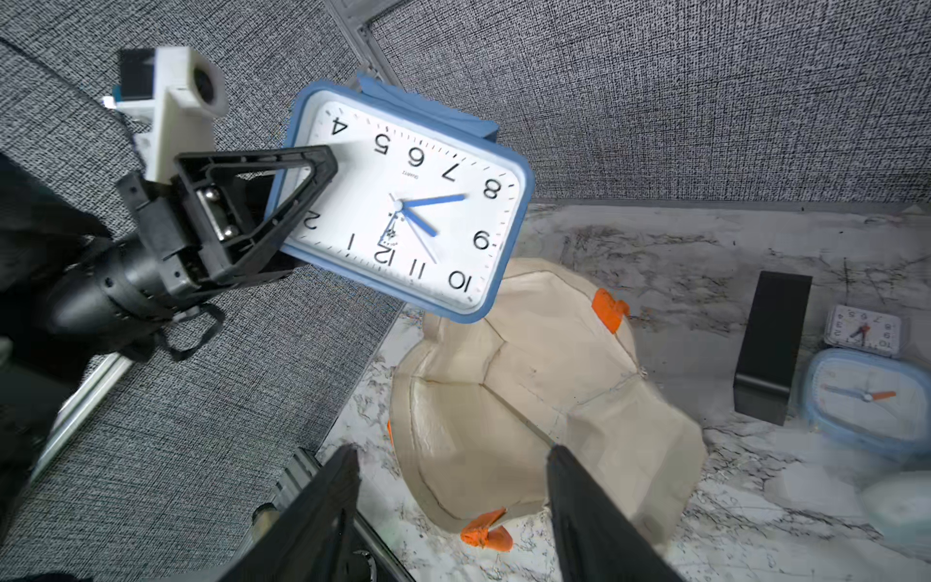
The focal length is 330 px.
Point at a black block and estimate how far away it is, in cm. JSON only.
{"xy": [771, 342], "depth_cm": 35.0}
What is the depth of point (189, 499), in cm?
63.7
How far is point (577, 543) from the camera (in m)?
0.077
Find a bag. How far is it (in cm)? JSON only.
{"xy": [529, 393], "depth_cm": 50.8}
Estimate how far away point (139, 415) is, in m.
0.562
